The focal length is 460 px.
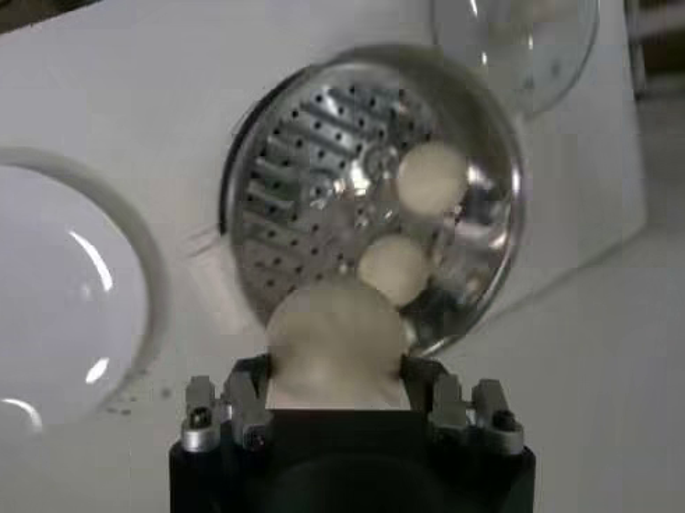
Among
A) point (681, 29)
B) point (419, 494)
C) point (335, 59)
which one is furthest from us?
point (681, 29)

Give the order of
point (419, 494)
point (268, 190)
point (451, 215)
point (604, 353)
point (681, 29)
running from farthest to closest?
point (681, 29), point (604, 353), point (451, 215), point (268, 190), point (419, 494)

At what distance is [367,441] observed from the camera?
15.2 cm

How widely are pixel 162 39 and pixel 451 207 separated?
0.372m

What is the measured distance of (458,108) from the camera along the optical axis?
46.7cm

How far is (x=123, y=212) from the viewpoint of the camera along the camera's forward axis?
0.528 m

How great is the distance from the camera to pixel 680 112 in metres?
1.299

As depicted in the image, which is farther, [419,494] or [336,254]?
[336,254]

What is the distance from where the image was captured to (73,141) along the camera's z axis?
19.36 inches

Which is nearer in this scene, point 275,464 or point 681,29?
point 275,464

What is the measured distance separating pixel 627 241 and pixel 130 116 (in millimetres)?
829

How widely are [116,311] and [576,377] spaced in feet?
1.927

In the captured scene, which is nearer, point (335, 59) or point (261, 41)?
point (335, 59)

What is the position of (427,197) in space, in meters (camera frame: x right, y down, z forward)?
(0.085, -0.060, 0.466)

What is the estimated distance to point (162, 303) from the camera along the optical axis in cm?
56.9

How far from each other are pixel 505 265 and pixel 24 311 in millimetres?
543

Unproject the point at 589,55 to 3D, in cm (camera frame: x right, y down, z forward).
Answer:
(37.8, -31.0, 72.2)

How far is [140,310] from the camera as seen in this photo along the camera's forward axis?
545 mm

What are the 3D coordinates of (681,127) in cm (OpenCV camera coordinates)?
(85.3, -32.5, 119.9)

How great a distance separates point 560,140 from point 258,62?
1.597 ft

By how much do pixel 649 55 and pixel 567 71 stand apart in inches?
34.35

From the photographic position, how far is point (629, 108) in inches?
30.52

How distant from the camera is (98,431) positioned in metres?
0.576
